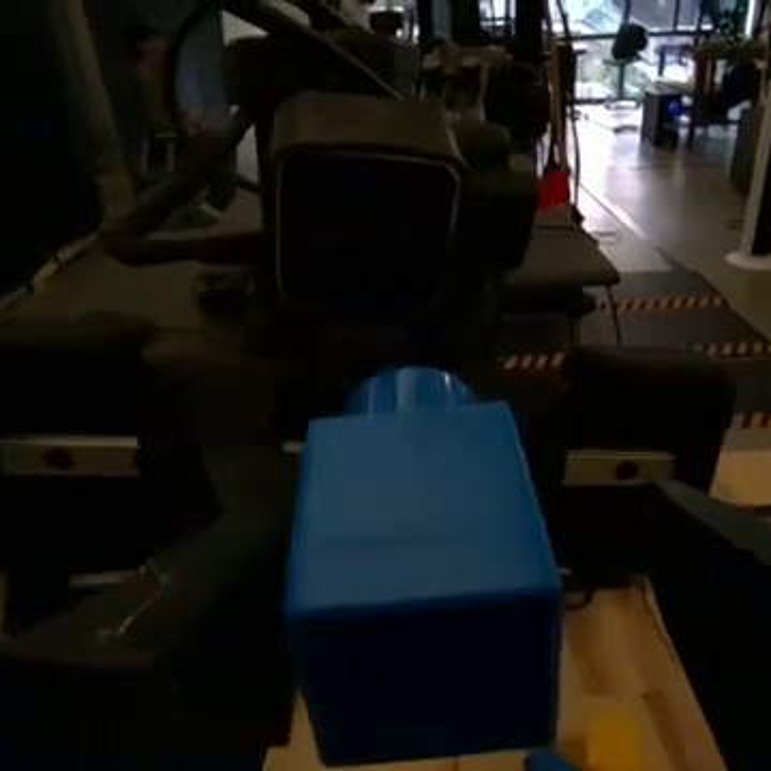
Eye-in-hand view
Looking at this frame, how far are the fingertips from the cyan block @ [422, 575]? About 1.3in.
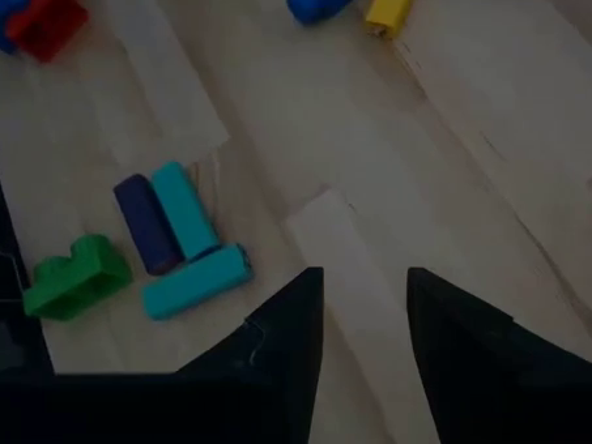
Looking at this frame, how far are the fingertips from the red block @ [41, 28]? About 16.3in.
